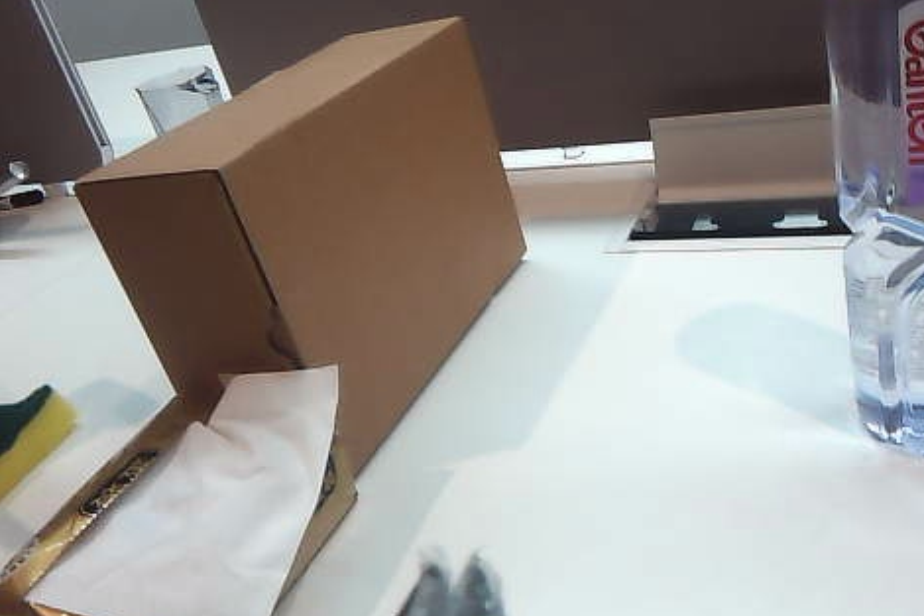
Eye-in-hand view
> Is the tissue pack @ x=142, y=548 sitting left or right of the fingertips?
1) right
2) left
2)
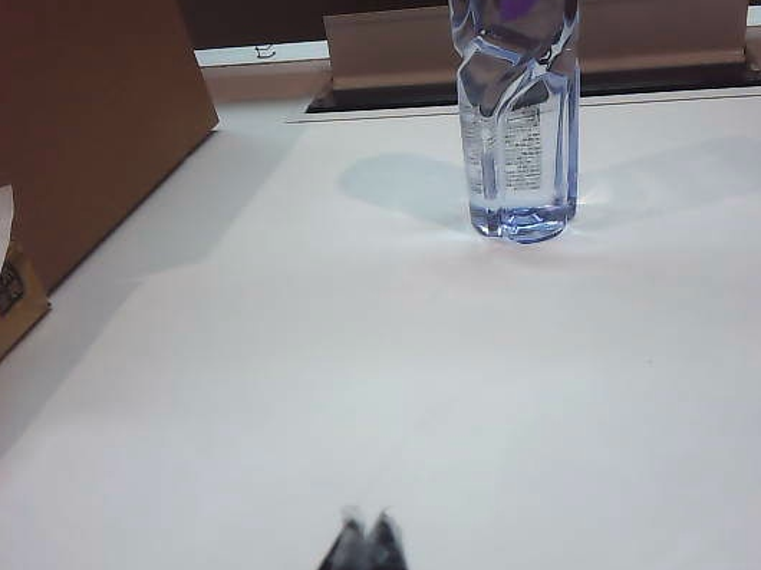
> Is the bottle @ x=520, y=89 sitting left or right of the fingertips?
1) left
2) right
2)
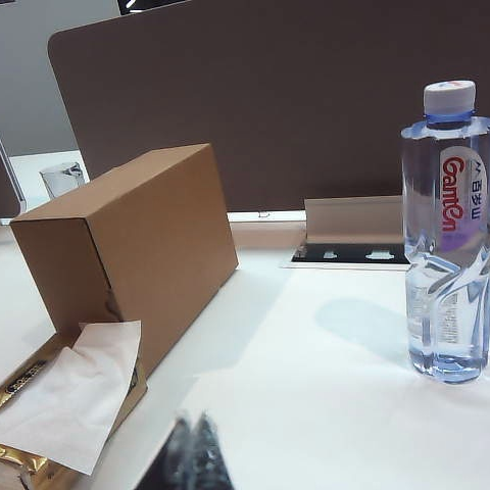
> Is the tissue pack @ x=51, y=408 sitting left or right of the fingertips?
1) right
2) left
2)
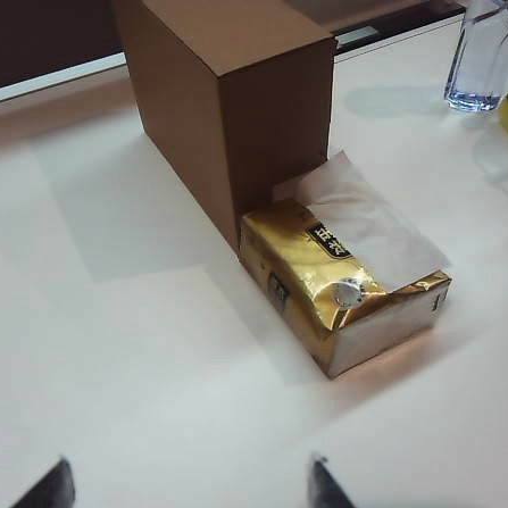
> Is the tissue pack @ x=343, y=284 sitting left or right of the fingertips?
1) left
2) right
2)
